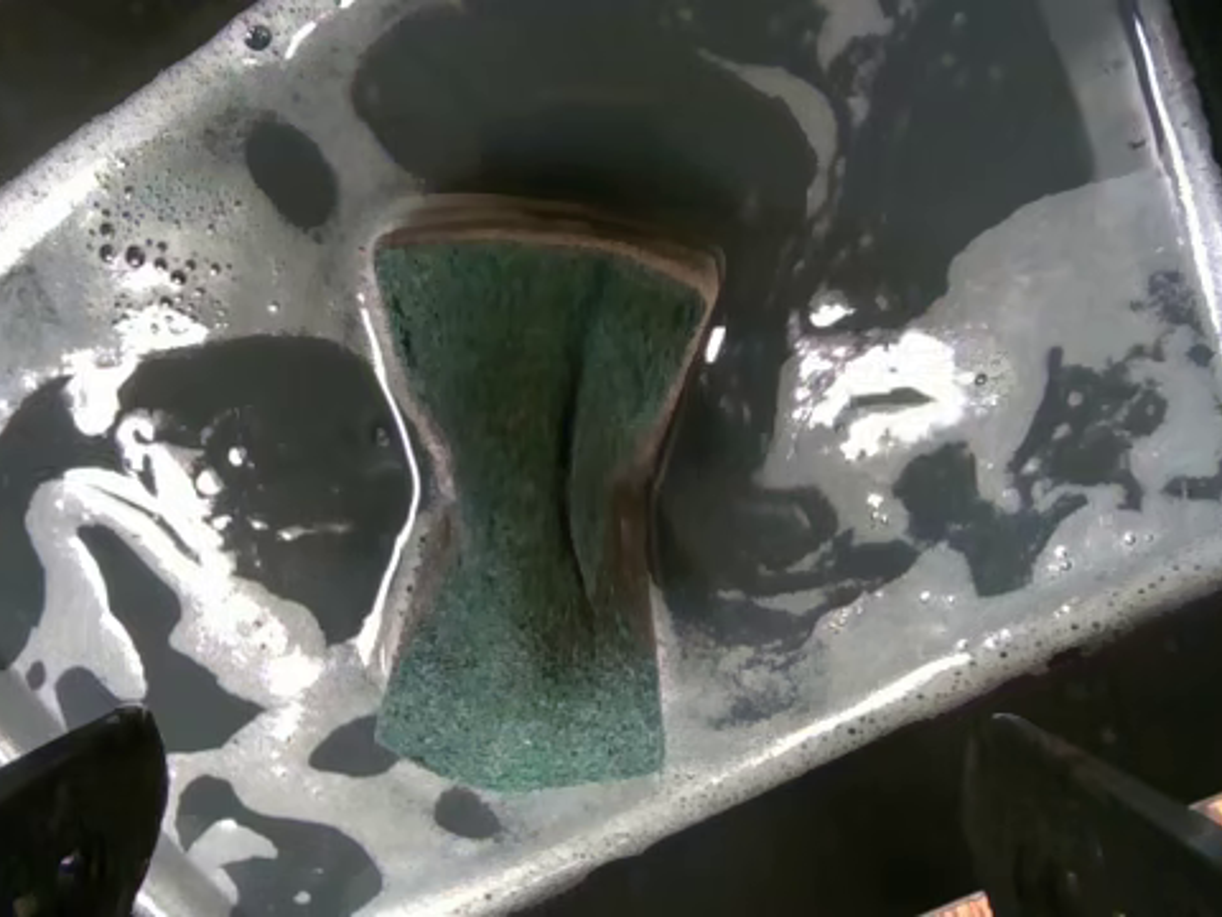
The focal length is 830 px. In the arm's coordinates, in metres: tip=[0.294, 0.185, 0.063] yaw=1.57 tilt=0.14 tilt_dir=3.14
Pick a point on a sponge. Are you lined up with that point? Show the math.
Sponge: pixel (523, 485)
Where the gripper would land: (560, 604)
Gap right in the image ~ -0.005 m
Gap up in the image ~ 0.019 m
Image right, in the arm's axes = (cos(yaw), sin(yaw)) = (cos(1.57), sin(1.57)) = (0.001, 1.000)
Image up, in the arm's axes = (-sin(yaw), cos(yaw)) = (-1.000, 0.001)
Move = gap right * image right + gap up * image up = -0.005 * (0.001, 1.000) + 0.019 * (-1.000, 0.001) = (-0.019, -0.005) m
Goal = tip + move = (0.294, 0.185) + (-0.019, -0.005) = (0.275, 0.180) m
Distance to move = sqrt((-0.019)**2 + (-0.005)**2) = 0.01965 m
Lined up (within 0.02 m)? 0.01965 < 0.02, so yes
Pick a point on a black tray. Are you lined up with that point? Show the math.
Black tray: pixel (1073, 383)
Where the gripper would land: (560, 604)
Gap right in the image ~ 0.091 m
Gap up in the image ~ 0.030 m
Image right, in the arm's axes = (cos(yaw), sin(yaw)) = (cos(1.57), sin(1.57)) = (0.001, 1.000)
Image up, in the arm's axes = (-sin(yaw), cos(yaw)) = (-1.000, 0.001)
Move = gap right * image right + gap up * image up = 0.091 * (0.001, 1.000) + 0.030 * (-1.000, 0.001) = (-0.030, 0.091) m
Goal = tip + move = (0.294, 0.185) + (-0.030, 0.091) = (0.264, 0.276) m
Distance to move = sqrt((-0.030)**2 + 0.091**2) = 0.096 m
Lined up (within 0.02 m)? 0.096 >= 0.02, so no
